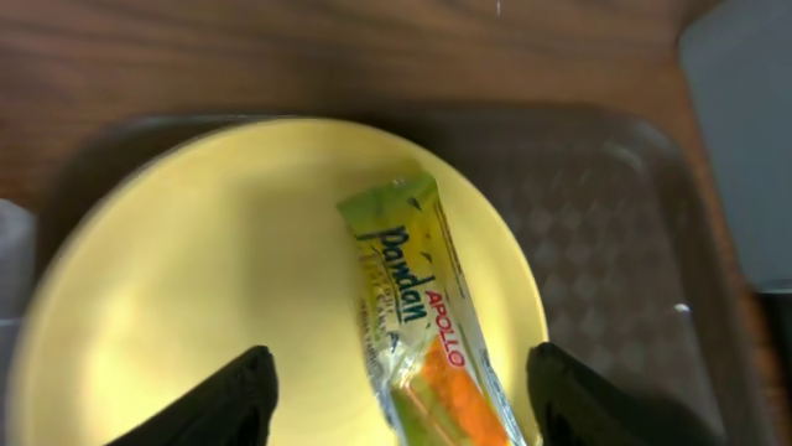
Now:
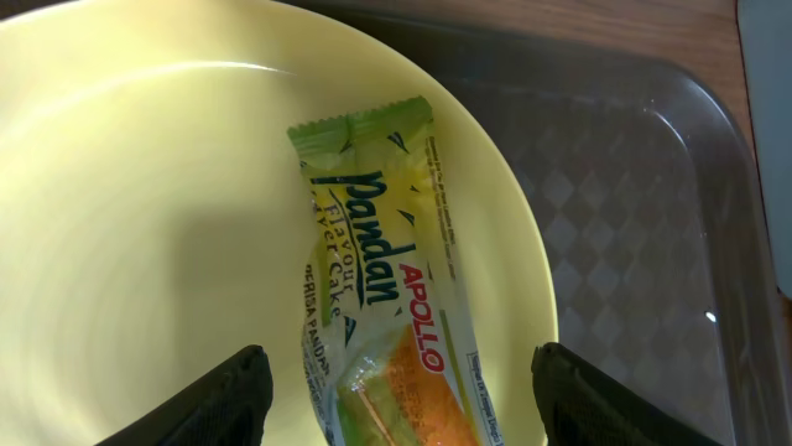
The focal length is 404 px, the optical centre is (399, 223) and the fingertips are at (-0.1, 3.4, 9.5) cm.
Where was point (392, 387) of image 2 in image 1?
[429, 381]
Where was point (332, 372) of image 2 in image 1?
[385, 373]
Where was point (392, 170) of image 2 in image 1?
[412, 224]
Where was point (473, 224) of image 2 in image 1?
[474, 255]
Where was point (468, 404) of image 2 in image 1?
[484, 387]
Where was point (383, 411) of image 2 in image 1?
[424, 398]
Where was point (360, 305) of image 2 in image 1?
[399, 323]
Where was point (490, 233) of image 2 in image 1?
[488, 261]
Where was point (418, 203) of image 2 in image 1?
[433, 246]
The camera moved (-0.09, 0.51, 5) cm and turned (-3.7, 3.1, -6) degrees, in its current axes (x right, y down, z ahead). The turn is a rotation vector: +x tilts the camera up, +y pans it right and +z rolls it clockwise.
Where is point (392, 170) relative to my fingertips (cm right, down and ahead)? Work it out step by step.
In image 1: (412, 224)
Lens distortion: small
With the camera's turn undone = (412, 224) rotated by (3.7, -3.1, 6) degrees = (391, 198)
Shift in y = 198 − 170 = 28 px
Pixels from centre = 198 − 223 = -25 px
Depth = (focal length × move down − pixels from centre × move ahead) ÷ shift = (404 × 0.51 − (-25) × 5) ÷ 28 = (206.04 − (-125)) ÷ 28 = 331.04 ÷ 28 = 11.8 cm
Right of the camera = (x − centre x) × depth ÷ focal length = (392 − 399) × 11.8 ÷ 404 = -0.2 cm
Down from the camera = (y − centre y) × depth ÷ focal length = (170 − 223) × 11.8 ÷ 404 = -1.5 cm
From the fingertips = (right, down, depth) − fingertips = (-0.2, -1.5, 11.8) − (-0.1, 3.4, 9.5) = (-0.1, -4.9, 2.3) cm
Between the fingers? no
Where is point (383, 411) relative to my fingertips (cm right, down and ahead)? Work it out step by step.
In image 1: (424, 398)
Lens distortion: small
With the camera's turn undone = (424, 398) rotated by (3.7, -3.1, 6) degrees = (385, 368)
Shift in y = 368 − 411 = -43 px
Pixels from centre = 368 − 223 = 145 px
Depth = (focal length × move down − pixels from centre × move ahead) ÷ shift = (404 × 0.51 − 145 × 5) ÷ (-43) = (206.04 − 725) ÷ (-43) = -518.96 ÷ (-43) = 12.1 cm
Right of the camera = (x − centre x) × depth ÷ focal length = (383 − 399) × 12.1 ÷ 404 = -0.5 cm
Down from the camera = (y − centre y) × depth ÷ focal length = (411 − 223) × 12.1 ÷ 404 = 5.6 cm
From the fingertips = (right, down, depth) − fingertips = (-0.5, 5.6, 12.1) − (-0.1, 3.4, 9.5) = (-0.4, 2.2, 2.6) cm
Between the fingers? no
